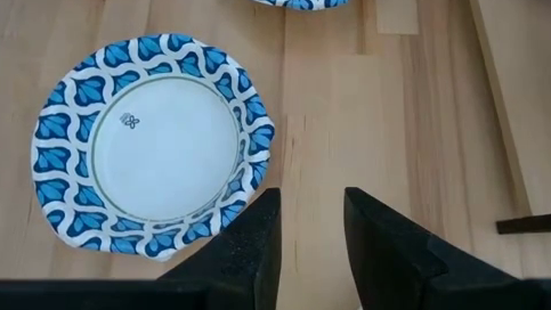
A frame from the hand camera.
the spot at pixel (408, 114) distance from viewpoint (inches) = 13.4
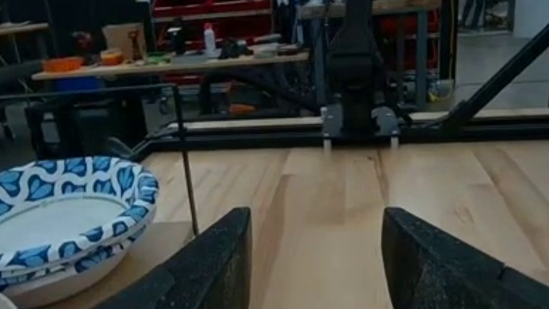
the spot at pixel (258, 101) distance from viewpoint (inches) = 106.3
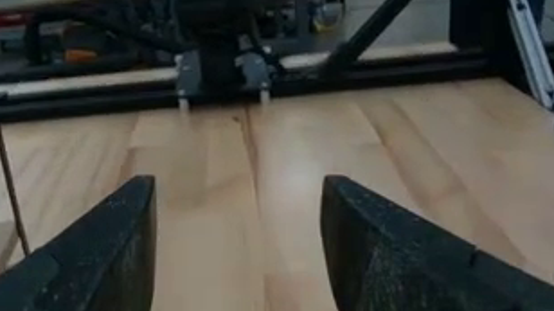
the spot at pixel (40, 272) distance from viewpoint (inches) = 2.6
